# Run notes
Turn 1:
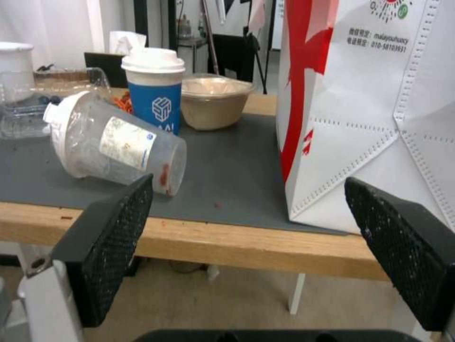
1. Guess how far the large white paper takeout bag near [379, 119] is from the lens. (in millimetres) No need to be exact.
213mm.
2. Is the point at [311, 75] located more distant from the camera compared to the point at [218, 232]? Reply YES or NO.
NO.
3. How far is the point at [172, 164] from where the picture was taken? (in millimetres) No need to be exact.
290mm.
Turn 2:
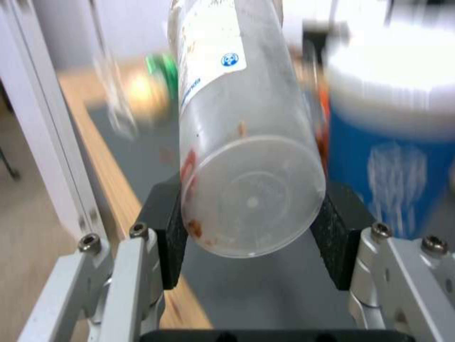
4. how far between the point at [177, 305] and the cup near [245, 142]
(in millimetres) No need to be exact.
134mm.
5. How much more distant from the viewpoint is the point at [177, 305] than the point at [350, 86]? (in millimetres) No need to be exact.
51mm.
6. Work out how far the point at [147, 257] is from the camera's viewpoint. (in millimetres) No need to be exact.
79mm.
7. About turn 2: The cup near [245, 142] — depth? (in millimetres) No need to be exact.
87mm.
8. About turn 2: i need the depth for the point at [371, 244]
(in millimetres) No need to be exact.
84mm.
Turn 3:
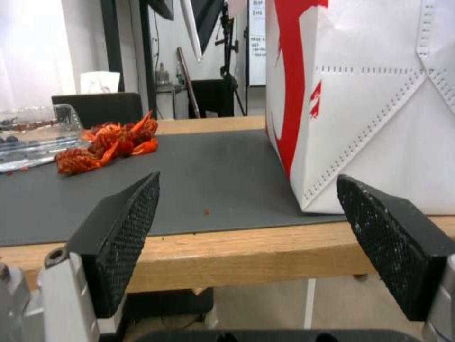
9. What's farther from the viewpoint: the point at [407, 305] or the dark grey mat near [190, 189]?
The dark grey mat near [190, 189].
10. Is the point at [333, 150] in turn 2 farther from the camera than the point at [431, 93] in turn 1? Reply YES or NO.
NO.
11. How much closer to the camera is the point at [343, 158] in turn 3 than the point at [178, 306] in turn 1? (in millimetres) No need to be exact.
900mm.
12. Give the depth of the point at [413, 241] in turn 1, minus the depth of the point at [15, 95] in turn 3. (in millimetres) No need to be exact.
-680mm.
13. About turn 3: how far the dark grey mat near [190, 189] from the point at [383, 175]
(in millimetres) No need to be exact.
196mm.
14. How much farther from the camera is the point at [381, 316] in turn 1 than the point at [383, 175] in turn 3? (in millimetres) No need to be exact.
968mm.
